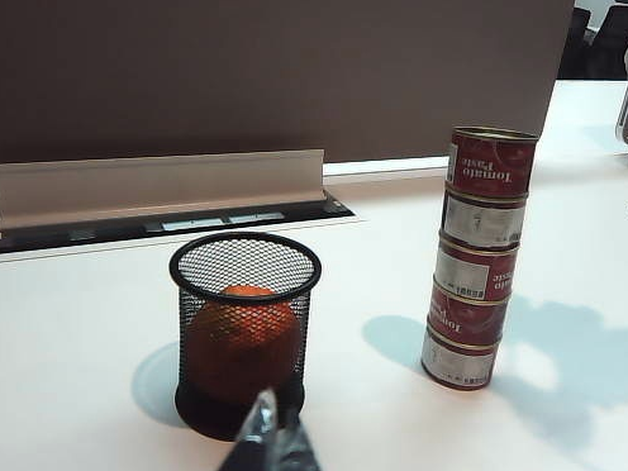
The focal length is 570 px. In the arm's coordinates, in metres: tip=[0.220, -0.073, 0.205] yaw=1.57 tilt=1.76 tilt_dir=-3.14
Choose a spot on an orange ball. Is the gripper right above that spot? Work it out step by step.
Orange ball: at (242, 348)
Where the gripper would land: below the image
Gap right in the image ≈ -0.037 m
Gap up in the image ≈ 0.206 m
Image right, in the arm's axes = (cos(yaw), sin(yaw)) = (cos(1.57), sin(1.57)) = (0.001, 1.000)
Image up, in the arm's axes = (-sin(yaw), cos(yaw)) = (-1.000, 0.001)
Move = gap right × image right + gap up × image up = -0.037 × (0.001, 1.000) + 0.206 × (-1.000, 0.001) = (-0.206, -0.037) m
Target = tip + move = (0.220, -0.073) + (-0.206, -0.037) = (0.014, -0.110) m
Distance to move = √((-0.206)² + (-0.037)²) = 0.209 m
Lined up (within 0.02 m)? 0.209 ≥ 0.02, so no
